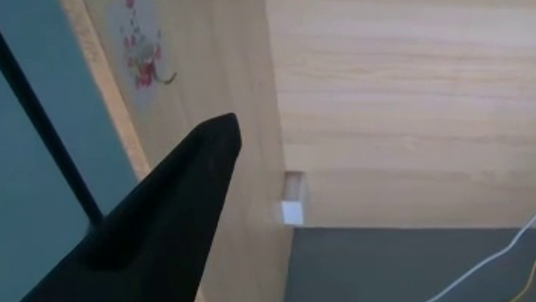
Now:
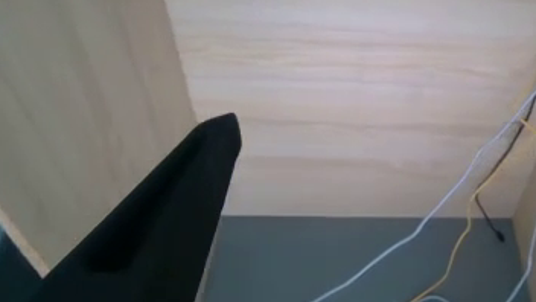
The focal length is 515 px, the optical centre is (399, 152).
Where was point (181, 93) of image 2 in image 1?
[274, 108]
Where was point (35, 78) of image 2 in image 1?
[199, 107]
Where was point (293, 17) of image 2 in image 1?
[394, 32]
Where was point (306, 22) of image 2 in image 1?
[407, 36]
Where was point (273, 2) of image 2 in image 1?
[377, 17]
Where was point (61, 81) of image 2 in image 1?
[212, 107]
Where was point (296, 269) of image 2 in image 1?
[374, 283]
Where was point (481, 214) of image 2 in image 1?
out of view
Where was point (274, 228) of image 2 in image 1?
[348, 241]
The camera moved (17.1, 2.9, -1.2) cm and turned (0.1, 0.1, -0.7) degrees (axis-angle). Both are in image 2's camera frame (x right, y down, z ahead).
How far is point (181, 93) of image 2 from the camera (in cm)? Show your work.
Same point in image 1: (274, 108)
Lens distortion: small
Corrected for the turn = (274, 108) rotated by (-0.1, -0.1, 0.7) degrees = (274, 107)
Shift in x = 274 - 181 = 93 px
Pixels from centre = 274 - 399 = -125 px
Depth = (focal length · move right - pixels from centre · move ahead) / shift = (515 · 17.1 - (-125) · (-1.2)) / 93 = (8806.5 - 150) / 93 = 8656.5 / 93 = 93.1 cm
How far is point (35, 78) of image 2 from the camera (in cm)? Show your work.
Same point in image 1: (199, 107)
Lens distortion: small
Corrected for the turn = (199, 107) rotated by (-0.1, -0.1, 0.7) degrees = (199, 105)
Shift in x = 199 - 35 = 164 px
Pixels from centre = 199 - 399 = -200 px
Depth = (focal length · move right - pixels from centre · move ahead) / shift = (515 · 17.1 - (-200) · (-1.2)) / 164 = (8806.5 - 240) / 164 = 8566.5 / 164 = 52.2 cm
